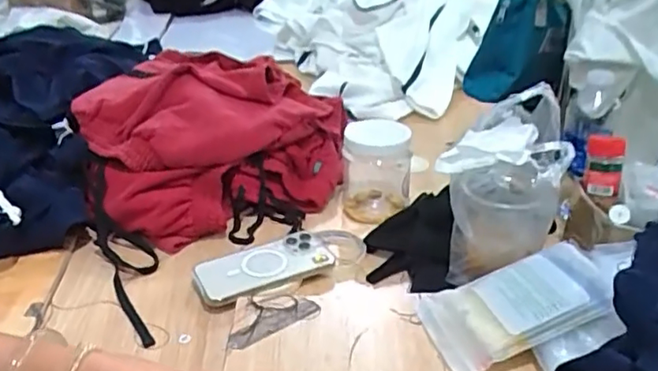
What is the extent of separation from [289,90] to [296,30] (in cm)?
61.9

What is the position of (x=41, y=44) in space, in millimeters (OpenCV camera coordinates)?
(-513, -251, 1050)

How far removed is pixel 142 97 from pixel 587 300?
24.47 inches

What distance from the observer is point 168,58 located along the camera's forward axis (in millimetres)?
1021

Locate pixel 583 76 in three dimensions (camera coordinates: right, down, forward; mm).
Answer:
(336, -144, 777)

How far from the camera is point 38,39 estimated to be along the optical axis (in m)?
1.056

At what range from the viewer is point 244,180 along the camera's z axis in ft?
2.685

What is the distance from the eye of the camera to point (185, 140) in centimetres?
79.5

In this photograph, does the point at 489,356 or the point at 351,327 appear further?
the point at 351,327

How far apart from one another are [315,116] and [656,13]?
460 mm

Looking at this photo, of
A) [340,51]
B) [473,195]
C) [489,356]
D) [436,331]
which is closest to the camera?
[489,356]

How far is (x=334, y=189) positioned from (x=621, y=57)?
43.0cm

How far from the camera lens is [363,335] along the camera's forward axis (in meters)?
0.570

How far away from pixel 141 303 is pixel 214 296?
8.9 cm

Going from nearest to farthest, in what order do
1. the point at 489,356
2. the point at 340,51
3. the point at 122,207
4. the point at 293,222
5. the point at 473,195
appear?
the point at 489,356
the point at 473,195
the point at 122,207
the point at 293,222
the point at 340,51

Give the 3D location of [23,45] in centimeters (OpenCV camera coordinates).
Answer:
(-54.8, -25.1, 105.7)

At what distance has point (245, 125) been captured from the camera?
0.818m

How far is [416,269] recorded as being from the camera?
0.718m

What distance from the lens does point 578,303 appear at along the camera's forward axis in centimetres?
53.0

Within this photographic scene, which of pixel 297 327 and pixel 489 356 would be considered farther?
pixel 297 327

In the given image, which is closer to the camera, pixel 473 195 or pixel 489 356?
pixel 489 356

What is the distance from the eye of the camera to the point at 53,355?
36.8 centimetres

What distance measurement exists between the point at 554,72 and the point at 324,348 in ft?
1.895
